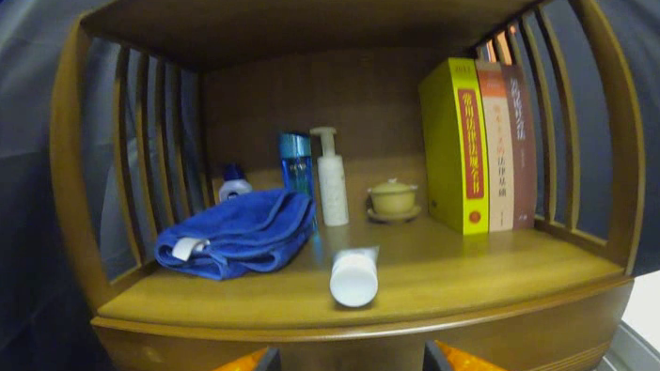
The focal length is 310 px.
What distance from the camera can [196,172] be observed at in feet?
1.791

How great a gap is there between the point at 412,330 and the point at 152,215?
1.223ft

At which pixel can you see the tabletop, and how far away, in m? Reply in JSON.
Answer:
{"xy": [493, 272], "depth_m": 0.259}

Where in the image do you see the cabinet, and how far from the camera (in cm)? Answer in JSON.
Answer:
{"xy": [587, 332], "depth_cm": 18.6}

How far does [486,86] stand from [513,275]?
29.3cm

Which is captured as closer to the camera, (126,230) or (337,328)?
(337,328)

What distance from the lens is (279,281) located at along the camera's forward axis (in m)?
0.303

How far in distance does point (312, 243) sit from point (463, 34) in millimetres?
508

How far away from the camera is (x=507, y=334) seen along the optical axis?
0.626 feet

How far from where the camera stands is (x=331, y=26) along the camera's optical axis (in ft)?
1.490

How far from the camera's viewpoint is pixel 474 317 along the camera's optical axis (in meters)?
0.196

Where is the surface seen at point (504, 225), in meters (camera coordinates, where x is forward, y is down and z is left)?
(0.383, 0.058, -0.246)

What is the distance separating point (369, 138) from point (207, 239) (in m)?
0.351

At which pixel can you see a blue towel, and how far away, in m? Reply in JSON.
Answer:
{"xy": [239, 234], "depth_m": 0.336}

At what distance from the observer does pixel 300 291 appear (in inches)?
10.80

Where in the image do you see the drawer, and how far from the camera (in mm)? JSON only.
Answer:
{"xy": [362, 370], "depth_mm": 206}

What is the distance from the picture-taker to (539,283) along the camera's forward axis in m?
0.219

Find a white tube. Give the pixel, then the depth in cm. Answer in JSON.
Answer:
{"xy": [354, 276], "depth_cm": 22.8}

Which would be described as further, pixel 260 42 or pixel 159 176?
pixel 260 42

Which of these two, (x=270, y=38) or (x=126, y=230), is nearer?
(x=126, y=230)

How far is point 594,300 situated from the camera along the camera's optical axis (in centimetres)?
18.9

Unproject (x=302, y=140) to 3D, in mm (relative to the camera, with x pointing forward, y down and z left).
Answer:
(504, -86, 46)
